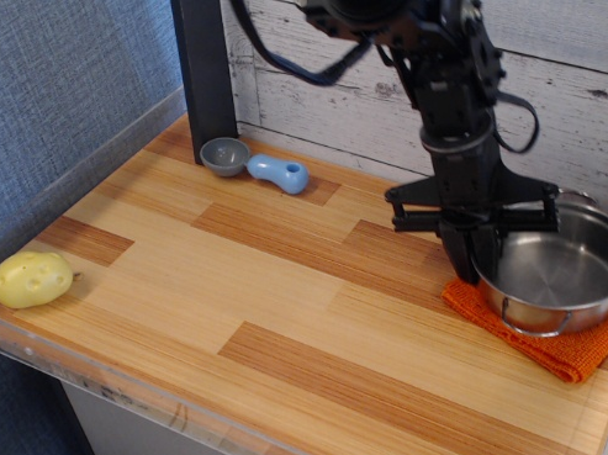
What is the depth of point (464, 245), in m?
0.46
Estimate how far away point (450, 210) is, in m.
0.45
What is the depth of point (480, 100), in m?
0.39
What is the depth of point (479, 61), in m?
0.36
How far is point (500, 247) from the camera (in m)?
0.45
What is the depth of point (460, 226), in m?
0.45
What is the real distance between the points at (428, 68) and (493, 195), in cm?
8.4
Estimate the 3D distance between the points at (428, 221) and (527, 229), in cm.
6.0
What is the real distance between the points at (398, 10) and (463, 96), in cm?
9.9
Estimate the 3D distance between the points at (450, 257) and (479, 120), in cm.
9.7
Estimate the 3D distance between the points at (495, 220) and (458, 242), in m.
0.03
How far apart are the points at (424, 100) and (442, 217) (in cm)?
8.6
